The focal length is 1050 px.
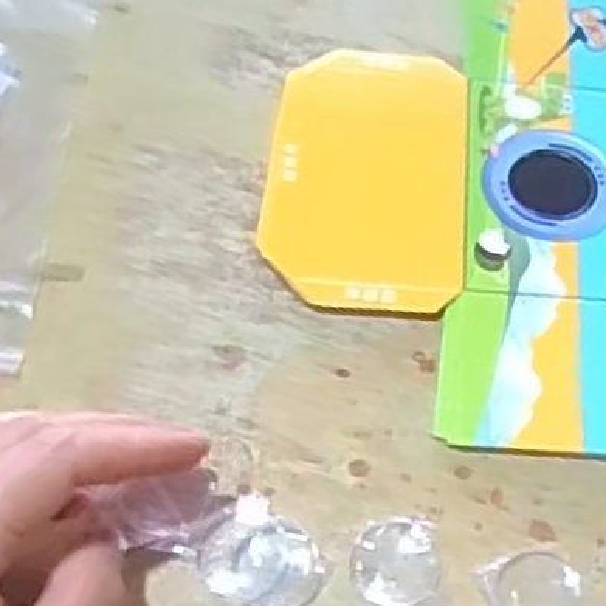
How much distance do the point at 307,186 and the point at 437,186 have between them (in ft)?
0.170

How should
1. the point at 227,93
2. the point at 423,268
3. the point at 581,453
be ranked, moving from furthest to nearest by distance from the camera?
the point at 227,93 > the point at 423,268 > the point at 581,453

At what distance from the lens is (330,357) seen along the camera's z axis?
1.284ft

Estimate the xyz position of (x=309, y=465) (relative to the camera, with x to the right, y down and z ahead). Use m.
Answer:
(0.002, 0.057, 0.365)

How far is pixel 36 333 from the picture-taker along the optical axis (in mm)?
404

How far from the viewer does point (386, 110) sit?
1.486ft

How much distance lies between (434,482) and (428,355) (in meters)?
0.052

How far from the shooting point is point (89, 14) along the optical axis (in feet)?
1.634

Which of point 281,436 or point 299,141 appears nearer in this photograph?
point 281,436

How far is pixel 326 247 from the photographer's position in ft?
1.353

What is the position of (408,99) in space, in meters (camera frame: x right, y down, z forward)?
(0.045, -0.084, 0.455)

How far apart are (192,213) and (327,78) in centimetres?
8.6

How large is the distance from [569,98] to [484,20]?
58 millimetres

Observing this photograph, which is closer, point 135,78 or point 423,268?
point 423,268

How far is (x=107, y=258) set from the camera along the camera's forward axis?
0.423 m

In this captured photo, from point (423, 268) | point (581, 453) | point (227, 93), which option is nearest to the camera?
point (581, 453)

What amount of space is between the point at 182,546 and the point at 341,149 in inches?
7.02

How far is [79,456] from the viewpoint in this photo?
296mm

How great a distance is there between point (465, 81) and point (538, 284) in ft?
0.356

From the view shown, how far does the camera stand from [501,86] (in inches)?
18.05

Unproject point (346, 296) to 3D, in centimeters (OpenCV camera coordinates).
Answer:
(1.7, -0.2, 40.0)

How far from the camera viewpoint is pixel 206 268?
0.418 metres
